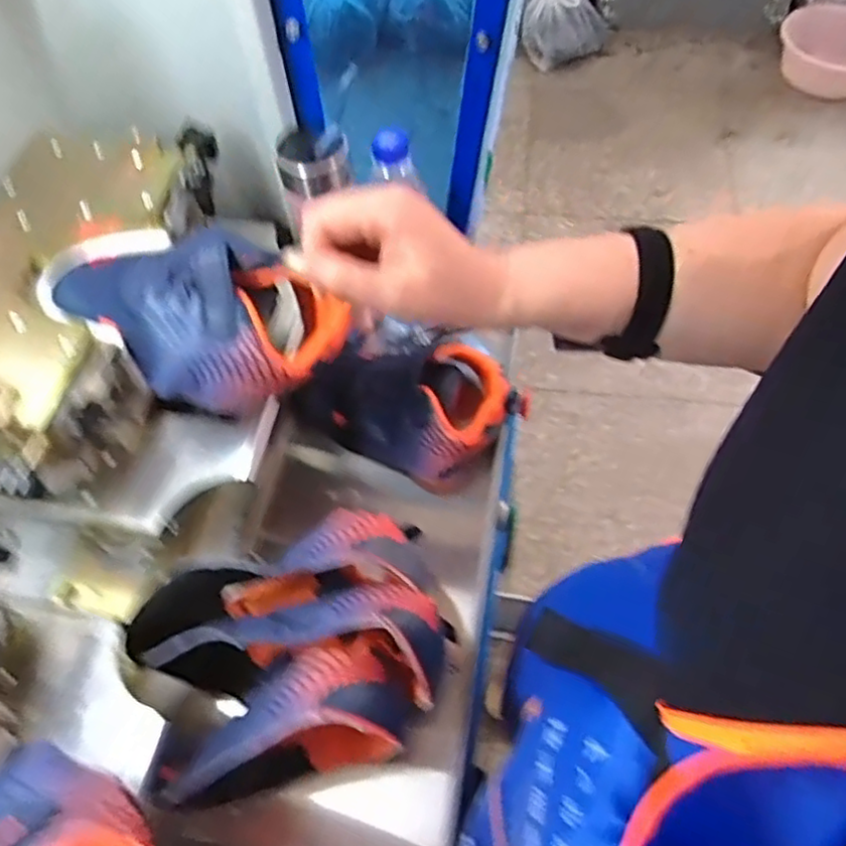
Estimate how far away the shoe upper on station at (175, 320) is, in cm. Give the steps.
Opposite edges: (77, 244), (288, 392)
Actual size ~ 18.6 cm
Size in pixels = sqrt((288 - 77)**2 + (392 - 244)**2) = 258 px
Focal length ~ 670 px
Distance from the camera = focal length * actual size / size in pixels = 670 * 18.6 / 258 = 48.3 cm
